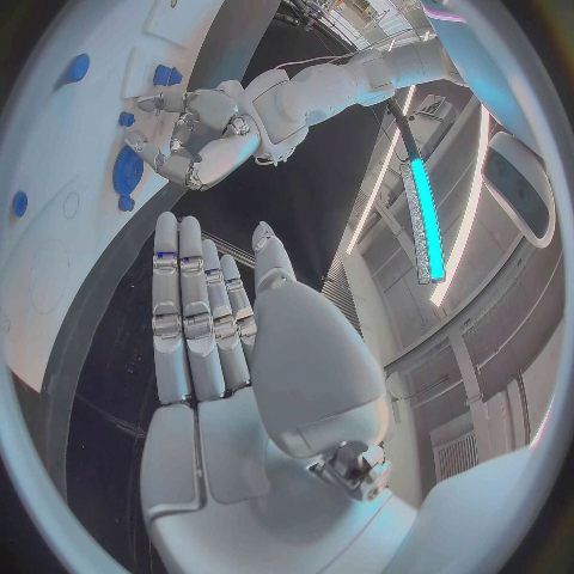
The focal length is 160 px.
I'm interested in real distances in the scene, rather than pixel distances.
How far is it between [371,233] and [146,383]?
11.364 feet

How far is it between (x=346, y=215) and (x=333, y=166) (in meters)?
0.301

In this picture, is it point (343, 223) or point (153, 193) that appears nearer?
point (153, 193)

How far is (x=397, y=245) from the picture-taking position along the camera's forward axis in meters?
2.258

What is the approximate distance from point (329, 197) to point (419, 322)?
209.9 centimetres

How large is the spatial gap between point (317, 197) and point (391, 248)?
7.144 ft

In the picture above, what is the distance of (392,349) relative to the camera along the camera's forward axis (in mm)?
1924

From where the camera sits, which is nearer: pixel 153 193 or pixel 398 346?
pixel 153 193

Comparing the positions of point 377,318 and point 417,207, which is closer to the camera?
point 417,207

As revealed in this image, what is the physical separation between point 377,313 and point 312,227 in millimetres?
1702

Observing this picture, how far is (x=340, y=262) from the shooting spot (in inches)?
81.68

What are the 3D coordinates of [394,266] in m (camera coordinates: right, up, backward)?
(1.915, 0.269, -2.327)

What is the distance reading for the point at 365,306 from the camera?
1970 mm

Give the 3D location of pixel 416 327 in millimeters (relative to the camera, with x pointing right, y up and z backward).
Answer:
(2002, -486, -1849)

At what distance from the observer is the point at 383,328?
79.60 inches

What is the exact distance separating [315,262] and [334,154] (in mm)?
628

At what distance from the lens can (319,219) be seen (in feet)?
3.421

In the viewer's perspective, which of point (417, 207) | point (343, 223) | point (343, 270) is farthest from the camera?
point (343, 270)

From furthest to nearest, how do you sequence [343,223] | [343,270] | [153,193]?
[343,270] > [343,223] > [153,193]

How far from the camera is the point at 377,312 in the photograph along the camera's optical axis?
6.917 feet

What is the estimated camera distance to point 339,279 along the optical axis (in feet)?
6.061

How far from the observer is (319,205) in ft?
3.266

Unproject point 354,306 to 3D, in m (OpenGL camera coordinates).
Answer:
(0.858, -0.195, -1.756)
